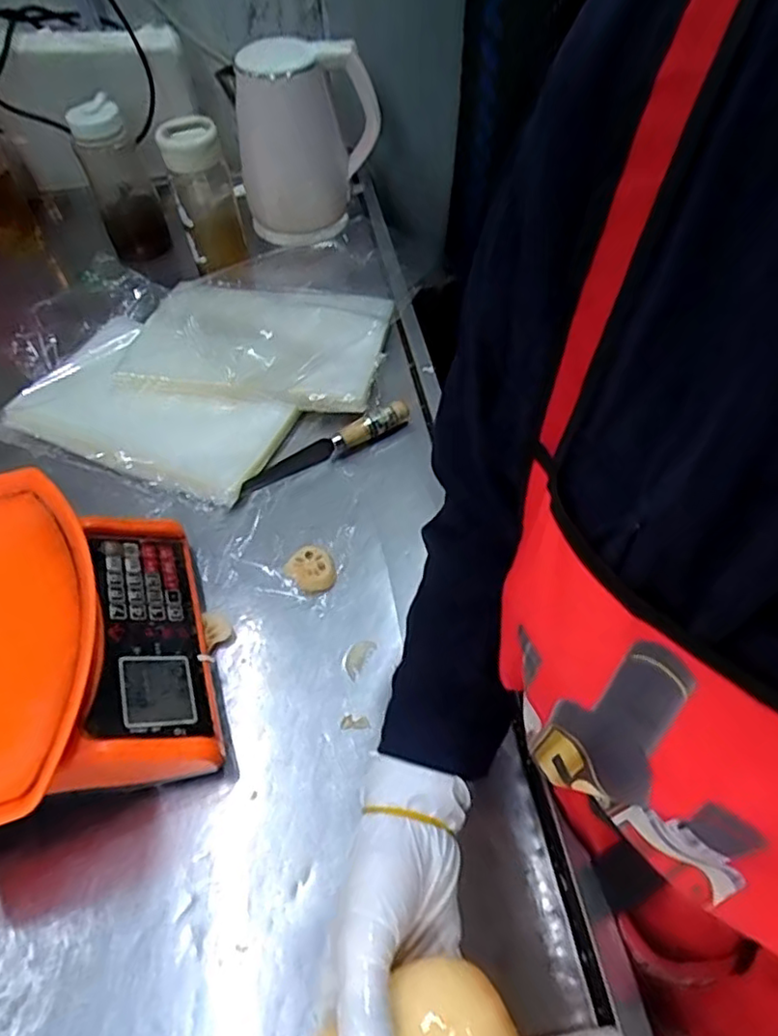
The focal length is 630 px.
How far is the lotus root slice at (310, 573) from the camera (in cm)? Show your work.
Opposite edges: (295, 552), (330, 589)
Real size ≈ 4.9 cm
Apparent size = √((330 - 295)² + (589 - 552)²) = 51 px
Distance = focal length · real size / apparent size = 630 · 4.9 / 51 = 60.5 cm
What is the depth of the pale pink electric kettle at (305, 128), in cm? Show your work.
Opposite edges: (301, 37), (301, 244)
Real size ≈ 28.0 cm
Apparent size = 244 - 37 = 207 px
Distance = focal length · real size / apparent size = 630 · 28.0 / 207 = 85.2 cm
